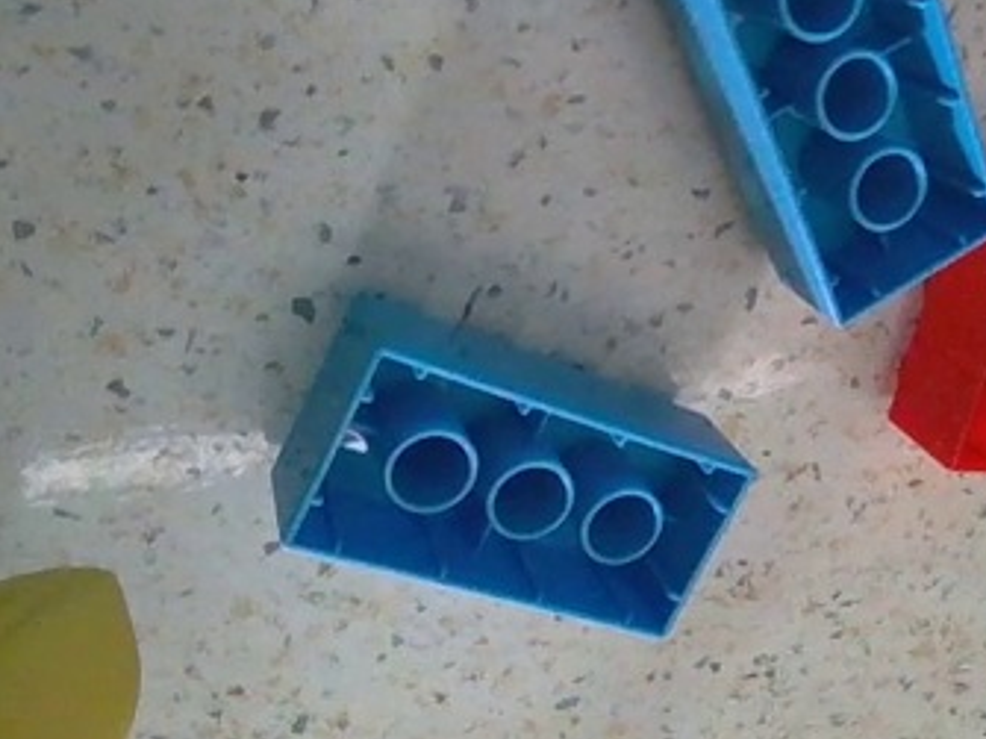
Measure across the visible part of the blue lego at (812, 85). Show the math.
Physical size ≈ 3.5 cm
Edge pixels: (717, 122), (948, 34)
Apparent size = √((948 - 717)² + (122 - 34)²) = 247 px
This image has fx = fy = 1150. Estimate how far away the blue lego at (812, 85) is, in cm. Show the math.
Depth = focal length × physical size / apparent size = 1150 × 3.5 / 247 = 16.3 cm
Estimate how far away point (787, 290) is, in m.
0.195
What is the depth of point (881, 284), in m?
0.173
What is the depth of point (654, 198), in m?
0.181
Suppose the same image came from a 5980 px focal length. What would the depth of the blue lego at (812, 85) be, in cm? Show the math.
Depth = focal length × physical size / apparent size = 5980 × 3.5 / 247 = 84.7 cm
